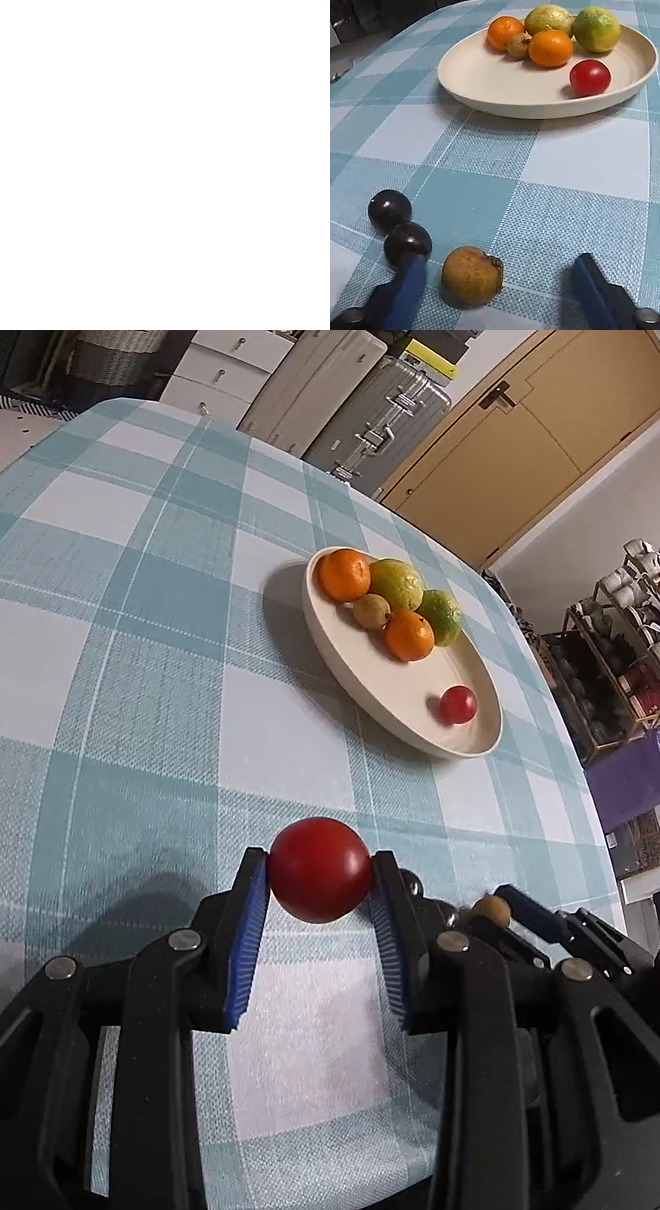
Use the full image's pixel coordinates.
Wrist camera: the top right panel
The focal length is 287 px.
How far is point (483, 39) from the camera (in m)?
0.299
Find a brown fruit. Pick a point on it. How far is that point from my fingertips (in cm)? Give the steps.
Where the fingertips would meet: at (500, 268), depth ≈ 12.9 cm
Brown fruit: at (472, 275), depth ≈ 11.8 cm
Ahead = object depth − fingertip depth = 11.8 − 12.9 = -1.1 cm
Right of the fingertips ≈ -1.2 cm
Down from the fingertips ≈ 0.0 cm
Distance = √(ahead² + right² + down²) = √((-1.1)² + (-1.2)² + 0.0²) = 1.6 cm
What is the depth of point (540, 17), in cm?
25.5
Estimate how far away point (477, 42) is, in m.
0.296
